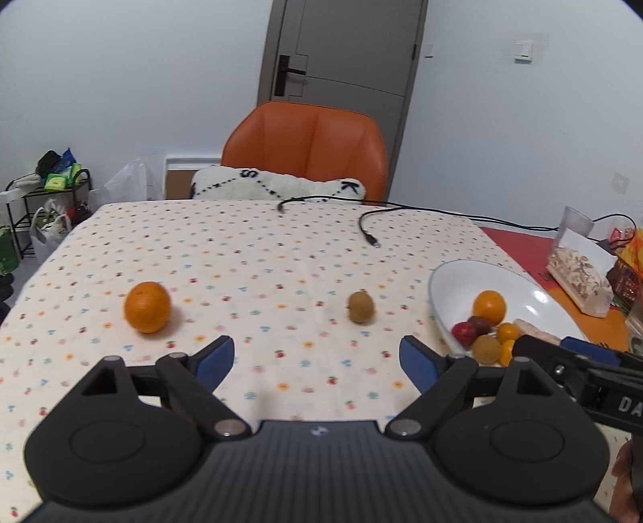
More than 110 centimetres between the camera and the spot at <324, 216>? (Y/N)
N.

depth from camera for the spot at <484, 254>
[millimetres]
451 millimetres.

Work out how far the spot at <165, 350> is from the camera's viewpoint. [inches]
8.1 inches.

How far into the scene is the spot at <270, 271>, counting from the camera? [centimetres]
31.9 centimetres.

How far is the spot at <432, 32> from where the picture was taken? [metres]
1.222 metres.

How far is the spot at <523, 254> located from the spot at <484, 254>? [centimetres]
13.7 centimetres.

